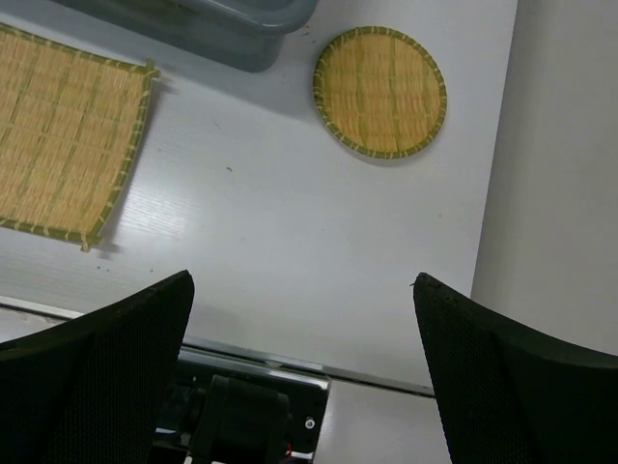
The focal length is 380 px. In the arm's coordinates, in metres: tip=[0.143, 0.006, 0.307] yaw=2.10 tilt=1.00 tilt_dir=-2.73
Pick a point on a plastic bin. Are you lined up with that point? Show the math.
Plastic bin: at (235, 33)
Going straight down, the gripper lands at: (268, 276)
Gap right in the picture ≈ -0.042 m
Gap up in the picture ≈ 0.251 m
Picture right, in the arm's axes = (cos(yaw), sin(yaw)) = (cos(2.10), sin(2.10)) = (-0.505, 0.863)
Picture up, in the arm's axes = (-sin(yaw), cos(yaw)) = (-0.863, -0.505)
Move = gap right × picture right + gap up × picture up = -0.042 × (-0.505, 0.863) + 0.251 × (-0.863, -0.505) = (-0.195, -0.163) m
Target = tip + move = (0.143, 0.006) + (-0.195, -0.163) = (-0.052, -0.157) m
Length of the move = √((-0.195)² + (-0.163)²) = 0.254 m
Lined up (within 0.02 m)? 0.254 ≥ 0.02, so no
